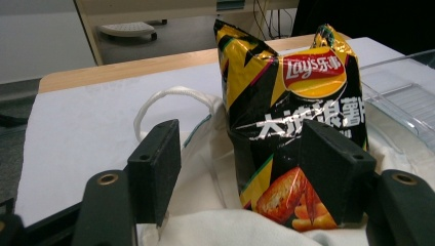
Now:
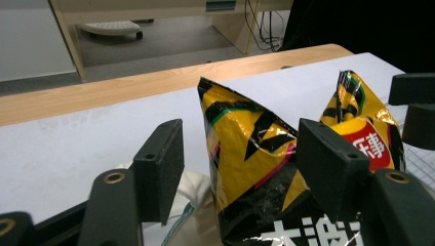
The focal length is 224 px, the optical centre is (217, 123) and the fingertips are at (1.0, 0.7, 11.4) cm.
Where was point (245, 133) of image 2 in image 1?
[244, 48]
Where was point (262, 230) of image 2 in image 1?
[256, 119]
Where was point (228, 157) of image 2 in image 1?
[233, 67]
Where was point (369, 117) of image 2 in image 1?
[333, 48]
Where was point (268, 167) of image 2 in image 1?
[259, 68]
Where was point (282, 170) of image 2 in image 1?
[268, 70]
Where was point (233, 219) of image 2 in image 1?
[237, 114]
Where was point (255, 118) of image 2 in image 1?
[252, 47]
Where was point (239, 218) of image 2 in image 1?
[241, 112]
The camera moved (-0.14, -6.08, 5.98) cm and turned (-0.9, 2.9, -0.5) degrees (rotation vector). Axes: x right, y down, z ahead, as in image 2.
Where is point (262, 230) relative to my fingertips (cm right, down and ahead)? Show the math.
Match in image 1: (256, 119)
Lens distortion: small
Without the rotation = (256, 119) rotated by (0.9, -2.9, 0.5) degrees = (244, 116)
Disparity in y = 116 - 230 = -114 px
Pixels from centre = 116 - 123 = -7 px
Depth = (focal length * move down - pixels from centre * move ahead) / disparity = (224 * (-6.08) - (-7) * 5.98) / (-114) = (-1361.92 - (-41.86)) / (-114) = -1320.06 / (-114) = 11.6 cm
Right of the camera = (x - centre x) * depth / focal length = (262 - 217) * 11.6 / 224 = 2.3 cm
Down from the camera = (y - centre y) * depth / focal length = (230 - 123) * 11.6 / 224 = 5.5 cm
Offset = (right, down, depth) - fingertips = (2.3, 5.5, 11.6) - (1.0, 0.7, 11.4) = (1.3, 4.8, 0.2) cm
Between the fingers? no
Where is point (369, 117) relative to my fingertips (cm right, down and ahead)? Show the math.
Match in image 1: (333, 48)
Lens distortion: small
Without the rotation = (333, 48) rotated by (0.9, -2.9, 0.5) degrees = (320, 47)
Disparity in y = 47 - 117 = -70 px
Pixels from centre = 47 - 123 = -76 px
Depth = (focal length * move down - pixels from centre * move ahead) / disparity = (224 * (-6.08) - (-76) * 5.98) / (-70) = (-1361.92 - (-454.48)) / (-70) = -907.44 / (-70) = 13.0 cm
Right of the camera: about 9.0 cm
Down from the camera: about -0.3 cm
Offset = (right, down, depth) - fingertips = (9.0, -0.3, 13.0) - (1.0, 0.7, 11.4) = (8.0, -1.0, 1.6) cm
Between the fingers? no
